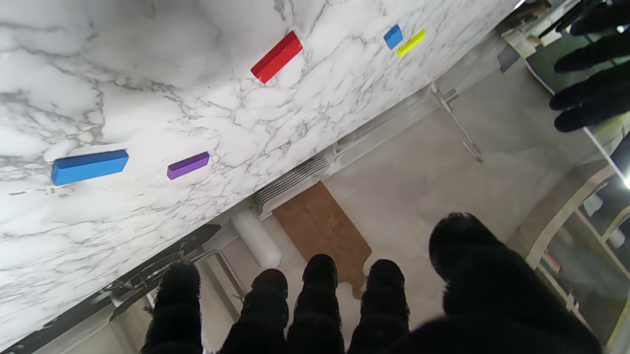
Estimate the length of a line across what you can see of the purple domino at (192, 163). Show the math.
True size ≈ 4.5 cm
Opposite edges: (167, 174), (209, 156)
Apparent size = √((209 − 167)² + (174 − 156)²) = 46 px
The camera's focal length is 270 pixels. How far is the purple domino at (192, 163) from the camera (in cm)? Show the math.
Depth = focal length × true size ÷ apparent size = 270 × 4.5 ÷ 46 = 26.4 cm
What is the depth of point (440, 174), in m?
0.835
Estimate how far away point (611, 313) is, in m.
0.835
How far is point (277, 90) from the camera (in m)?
0.271
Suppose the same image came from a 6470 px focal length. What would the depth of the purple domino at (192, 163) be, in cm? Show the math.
Depth = focal length × true size ÷ apparent size = 6470 × 4.5 ÷ 46 = 632.9 cm
